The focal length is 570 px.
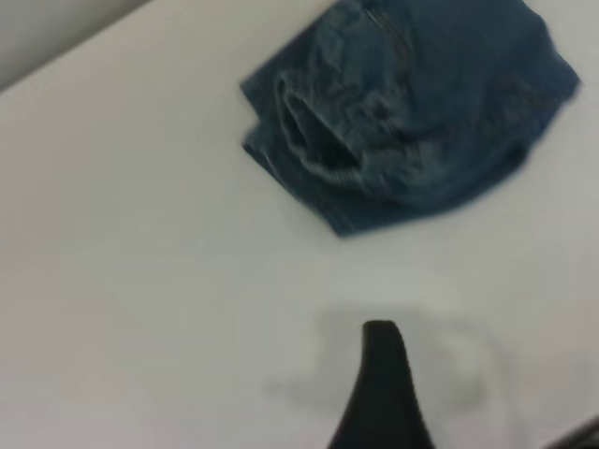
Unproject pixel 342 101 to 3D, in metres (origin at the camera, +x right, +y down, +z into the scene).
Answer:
(0.033, -0.112, 0.499)

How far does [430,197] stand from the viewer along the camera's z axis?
0.494 m

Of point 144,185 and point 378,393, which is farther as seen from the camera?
point 144,185

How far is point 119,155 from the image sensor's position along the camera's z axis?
21.83 inches

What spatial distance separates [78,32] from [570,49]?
483 mm

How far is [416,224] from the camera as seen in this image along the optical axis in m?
0.525

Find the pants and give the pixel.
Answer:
(413, 112)

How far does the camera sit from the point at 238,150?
0.549m

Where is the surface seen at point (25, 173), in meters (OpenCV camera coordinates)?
(-0.266, -0.055, 0.554)

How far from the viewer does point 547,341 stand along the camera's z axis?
494 mm

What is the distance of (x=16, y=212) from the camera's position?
0.545 meters

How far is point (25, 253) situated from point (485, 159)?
16.54 inches

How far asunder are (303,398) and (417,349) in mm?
108

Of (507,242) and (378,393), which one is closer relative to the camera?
(378,393)

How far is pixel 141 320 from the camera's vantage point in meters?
0.516

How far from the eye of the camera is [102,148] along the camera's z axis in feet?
1.827

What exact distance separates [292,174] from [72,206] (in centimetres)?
21.0

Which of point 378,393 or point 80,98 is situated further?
point 80,98
